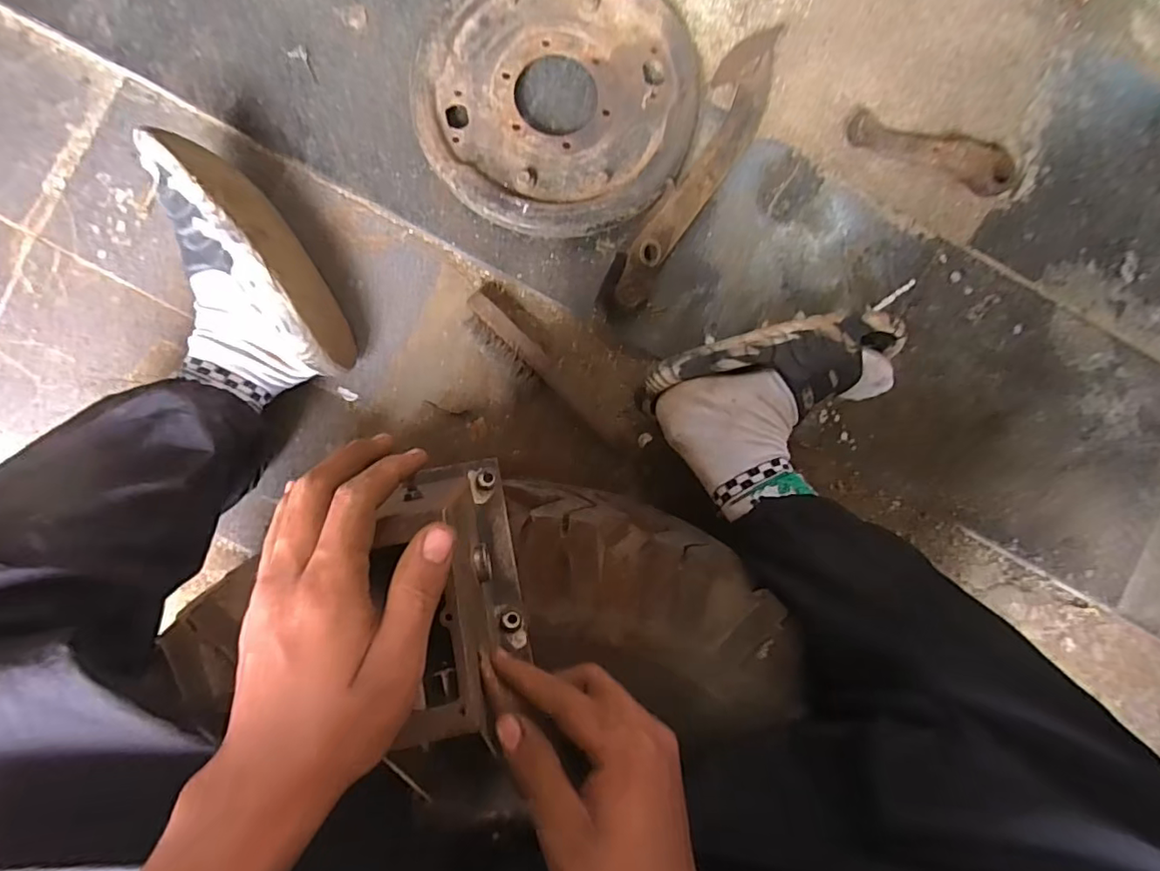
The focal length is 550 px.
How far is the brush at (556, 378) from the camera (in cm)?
61.3
